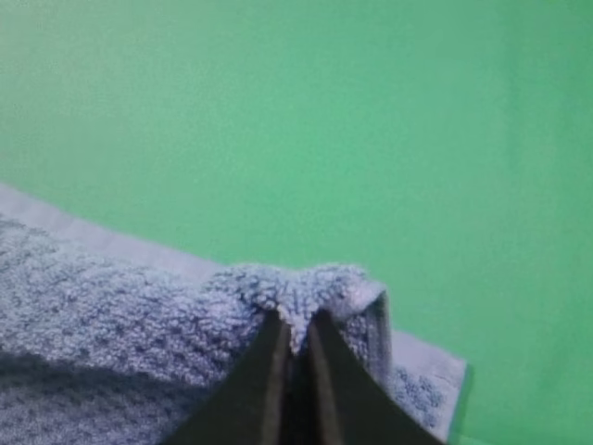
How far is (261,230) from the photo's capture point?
292 mm

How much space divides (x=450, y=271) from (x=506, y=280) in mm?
28

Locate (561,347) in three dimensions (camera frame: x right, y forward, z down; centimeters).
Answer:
(13.3, 27.6, 5.3)

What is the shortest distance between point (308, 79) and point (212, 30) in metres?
0.064

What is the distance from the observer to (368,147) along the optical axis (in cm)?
31.0

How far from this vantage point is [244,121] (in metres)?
0.314

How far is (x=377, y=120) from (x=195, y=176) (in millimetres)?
106

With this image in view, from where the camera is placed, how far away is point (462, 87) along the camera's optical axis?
1.060 ft

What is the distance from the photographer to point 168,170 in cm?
30.2

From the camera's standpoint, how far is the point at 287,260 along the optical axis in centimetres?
28.7

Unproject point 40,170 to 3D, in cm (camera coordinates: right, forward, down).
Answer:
(-13.0, 29.9, -3.6)

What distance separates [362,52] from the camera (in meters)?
0.330

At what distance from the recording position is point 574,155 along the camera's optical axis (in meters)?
0.310

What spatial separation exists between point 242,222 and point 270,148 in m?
0.046

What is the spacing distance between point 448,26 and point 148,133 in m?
0.187

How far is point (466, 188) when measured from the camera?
0.303 metres

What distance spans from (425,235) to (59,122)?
0.206m

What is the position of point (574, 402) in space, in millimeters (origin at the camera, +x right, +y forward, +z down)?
(136, 268, 78)
